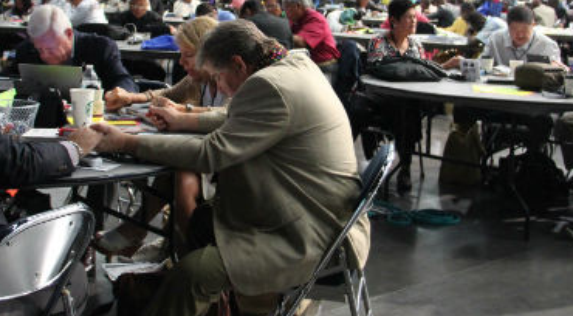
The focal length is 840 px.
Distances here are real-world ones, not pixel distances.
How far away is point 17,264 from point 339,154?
3.78ft

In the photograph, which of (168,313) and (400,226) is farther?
(400,226)

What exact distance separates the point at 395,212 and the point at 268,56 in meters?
2.34

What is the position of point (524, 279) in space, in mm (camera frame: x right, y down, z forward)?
(1071, 550, 3885)

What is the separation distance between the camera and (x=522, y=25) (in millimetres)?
5623

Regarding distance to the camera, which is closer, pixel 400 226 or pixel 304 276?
pixel 304 276

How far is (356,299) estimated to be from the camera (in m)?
2.61

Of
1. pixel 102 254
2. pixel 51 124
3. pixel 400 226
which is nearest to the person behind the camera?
pixel 51 124

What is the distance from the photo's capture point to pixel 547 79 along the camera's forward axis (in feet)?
15.1

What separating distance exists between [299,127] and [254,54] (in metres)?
0.29

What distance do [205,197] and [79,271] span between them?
3.03 ft

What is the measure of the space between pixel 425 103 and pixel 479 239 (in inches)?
53.6

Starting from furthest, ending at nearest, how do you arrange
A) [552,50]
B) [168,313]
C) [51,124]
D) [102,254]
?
1. [552,50]
2. [102,254]
3. [51,124]
4. [168,313]

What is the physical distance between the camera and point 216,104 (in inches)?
144

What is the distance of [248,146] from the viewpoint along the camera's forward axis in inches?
98.5

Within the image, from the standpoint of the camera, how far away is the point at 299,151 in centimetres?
258

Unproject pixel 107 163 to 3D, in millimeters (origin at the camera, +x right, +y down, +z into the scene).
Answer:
(-555, 17, 2589)

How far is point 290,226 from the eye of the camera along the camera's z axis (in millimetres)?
2564

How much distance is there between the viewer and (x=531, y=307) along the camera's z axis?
3.54 m

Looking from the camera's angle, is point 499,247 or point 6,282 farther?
point 499,247

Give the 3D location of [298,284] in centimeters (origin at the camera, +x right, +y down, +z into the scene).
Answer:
(3, 38, 257)

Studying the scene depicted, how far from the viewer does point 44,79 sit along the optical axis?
10.9ft

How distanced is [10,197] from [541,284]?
98.0 inches
